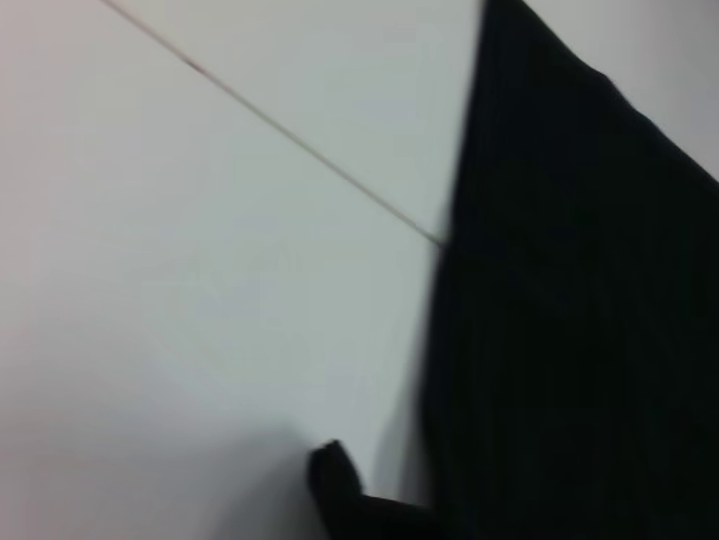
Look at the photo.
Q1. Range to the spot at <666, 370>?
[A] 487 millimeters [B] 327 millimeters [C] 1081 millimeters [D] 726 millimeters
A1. A

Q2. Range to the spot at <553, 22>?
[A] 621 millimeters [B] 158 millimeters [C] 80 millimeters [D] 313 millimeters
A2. A

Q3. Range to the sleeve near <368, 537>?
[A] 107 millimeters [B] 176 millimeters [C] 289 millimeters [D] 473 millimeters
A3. C

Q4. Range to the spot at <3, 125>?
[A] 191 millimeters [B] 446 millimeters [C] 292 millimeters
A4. C

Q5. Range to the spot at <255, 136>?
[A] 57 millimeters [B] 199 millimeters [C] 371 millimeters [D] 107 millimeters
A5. C

